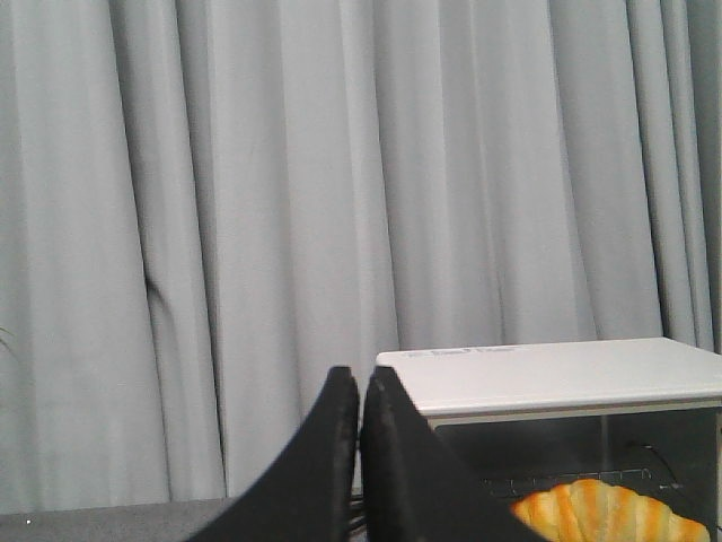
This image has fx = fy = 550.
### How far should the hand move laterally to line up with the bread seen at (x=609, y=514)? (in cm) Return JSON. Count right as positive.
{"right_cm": 20.3}

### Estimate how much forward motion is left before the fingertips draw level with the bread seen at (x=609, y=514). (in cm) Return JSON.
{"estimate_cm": 24.8}

